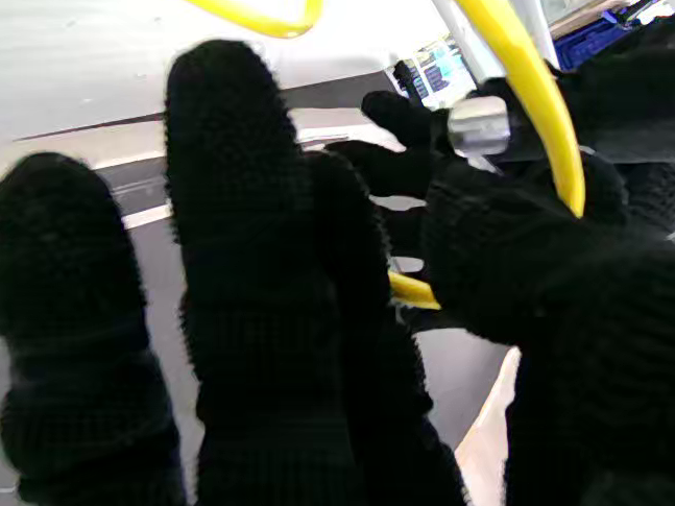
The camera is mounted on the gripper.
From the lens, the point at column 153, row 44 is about 410 mm away.
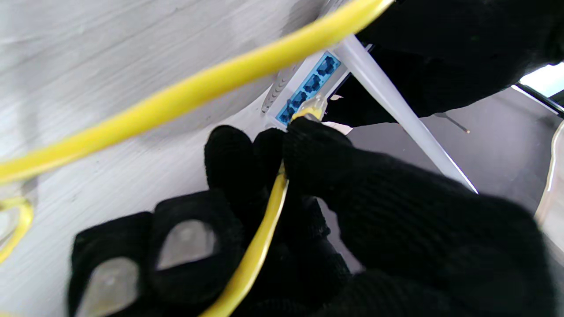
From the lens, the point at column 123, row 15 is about 107 mm away.
